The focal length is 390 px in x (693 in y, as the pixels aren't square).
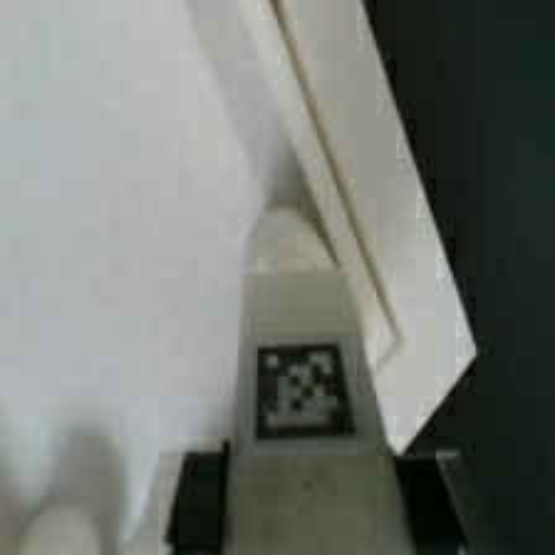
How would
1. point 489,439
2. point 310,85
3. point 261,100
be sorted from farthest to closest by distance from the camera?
point 489,439 → point 261,100 → point 310,85

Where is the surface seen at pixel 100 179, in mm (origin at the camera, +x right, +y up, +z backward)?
(-65, 19, -142)

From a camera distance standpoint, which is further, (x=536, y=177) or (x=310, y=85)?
(x=536, y=177)

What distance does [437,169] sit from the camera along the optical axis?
0.513 feet

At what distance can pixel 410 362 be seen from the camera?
0.137 metres

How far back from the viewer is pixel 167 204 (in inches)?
5.72

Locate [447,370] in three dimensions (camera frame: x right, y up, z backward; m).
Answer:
(0.059, -0.019, -0.140)

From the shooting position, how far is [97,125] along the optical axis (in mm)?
139

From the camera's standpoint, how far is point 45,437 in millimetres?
153

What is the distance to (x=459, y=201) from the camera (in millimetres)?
160

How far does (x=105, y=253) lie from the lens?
146mm

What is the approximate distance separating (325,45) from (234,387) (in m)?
0.082

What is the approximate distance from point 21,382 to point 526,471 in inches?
8.63

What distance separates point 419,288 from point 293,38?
0.063 metres

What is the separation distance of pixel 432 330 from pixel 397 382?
1.6 centimetres

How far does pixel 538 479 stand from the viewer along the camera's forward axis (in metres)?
0.186

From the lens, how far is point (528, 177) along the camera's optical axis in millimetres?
161

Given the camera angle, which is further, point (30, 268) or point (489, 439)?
point (489, 439)

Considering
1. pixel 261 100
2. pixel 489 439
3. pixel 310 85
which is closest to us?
pixel 310 85

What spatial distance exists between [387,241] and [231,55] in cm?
6.6

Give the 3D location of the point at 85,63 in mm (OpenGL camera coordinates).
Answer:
(-68, 41, -136)

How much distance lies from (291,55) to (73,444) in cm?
11.9
